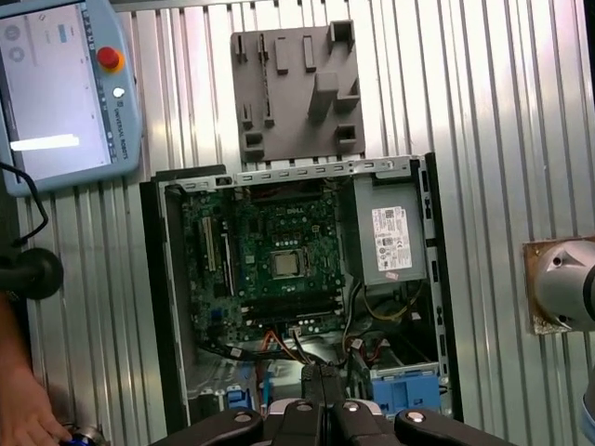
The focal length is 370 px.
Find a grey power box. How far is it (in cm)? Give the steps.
Pixel: (383, 232)
Edges: (377, 181), (387, 283)
Apparent span = √((387 - 377)² + (283 - 181)²) = 102 px
Actual span ≈ 12.8 cm
Depth = focal length × actual span / apparent span = 370 × 12.8 / 102 = 46.4 cm
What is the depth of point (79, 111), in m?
0.573
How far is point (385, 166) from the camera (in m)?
0.449
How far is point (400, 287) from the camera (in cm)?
61.2
